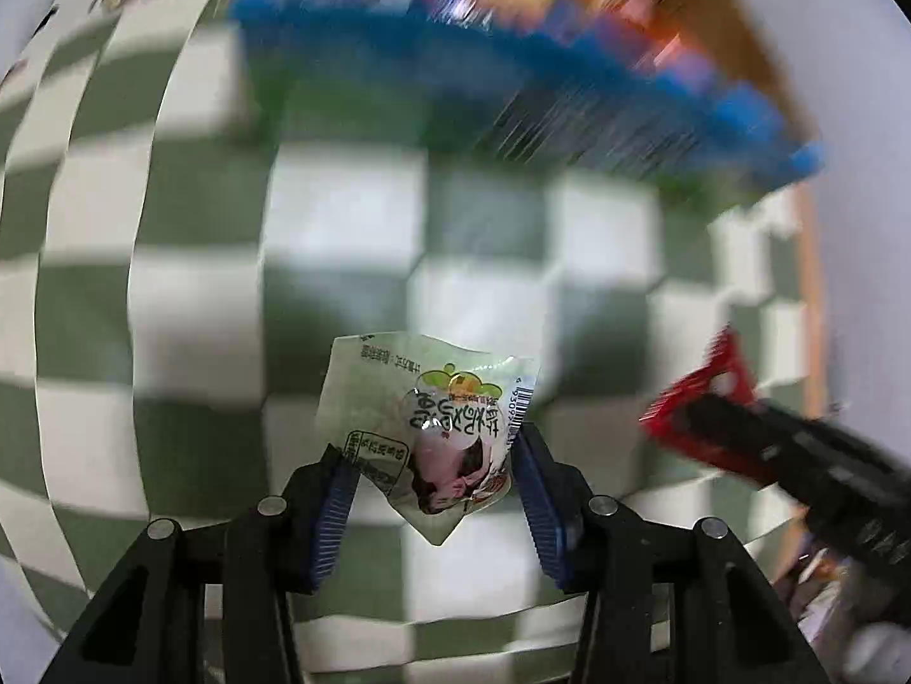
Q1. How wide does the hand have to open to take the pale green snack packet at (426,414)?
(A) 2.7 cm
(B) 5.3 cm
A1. (B) 5.3 cm

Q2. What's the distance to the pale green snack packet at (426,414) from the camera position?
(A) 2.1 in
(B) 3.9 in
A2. (B) 3.9 in

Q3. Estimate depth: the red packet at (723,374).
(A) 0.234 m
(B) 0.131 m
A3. (B) 0.131 m

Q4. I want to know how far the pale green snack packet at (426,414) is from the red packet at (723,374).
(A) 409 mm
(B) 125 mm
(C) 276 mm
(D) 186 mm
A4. (B) 125 mm

